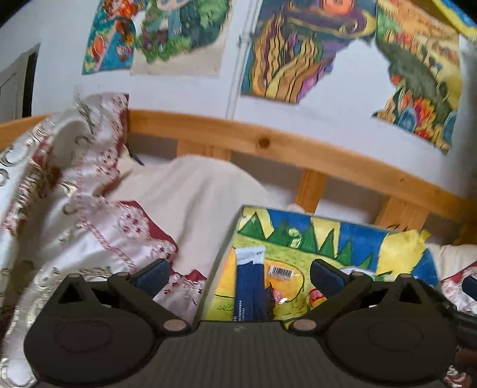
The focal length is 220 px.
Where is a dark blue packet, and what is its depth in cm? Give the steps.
Position in the image: (249, 286)
Edge pixels: (235, 284), (264, 283)
Size in pixels = sqrt((264 - 235)**2 + (284 - 283)**2) = 29 px
True size ~ 3.7 cm
Depth = focal length * true size / size in pixels = 220 * 3.7 / 29 = 28.1 cm
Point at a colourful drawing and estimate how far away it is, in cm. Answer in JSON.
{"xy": [328, 239], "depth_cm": 35.1}
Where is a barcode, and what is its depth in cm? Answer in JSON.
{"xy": [282, 273], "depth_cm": 29.4}
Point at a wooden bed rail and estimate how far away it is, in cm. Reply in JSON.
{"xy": [268, 143], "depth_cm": 39.5}
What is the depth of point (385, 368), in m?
0.034
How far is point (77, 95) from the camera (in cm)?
52.5
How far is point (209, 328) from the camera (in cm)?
5.8
